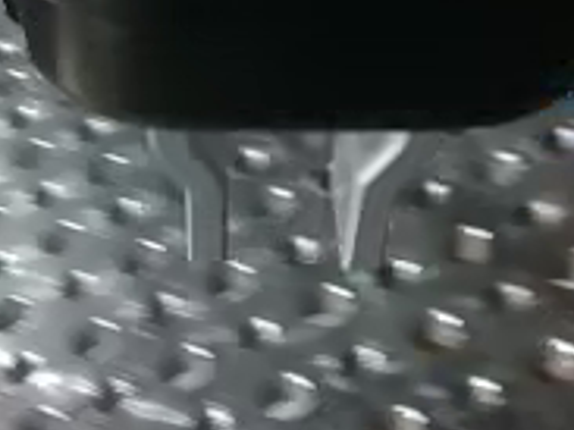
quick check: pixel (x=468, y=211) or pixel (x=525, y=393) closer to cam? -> pixel (x=525, y=393)
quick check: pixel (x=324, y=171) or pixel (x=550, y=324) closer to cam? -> pixel (x=550, y=324)
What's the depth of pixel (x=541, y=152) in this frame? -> 19.4 cm
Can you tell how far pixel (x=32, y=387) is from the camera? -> 17.7 cm
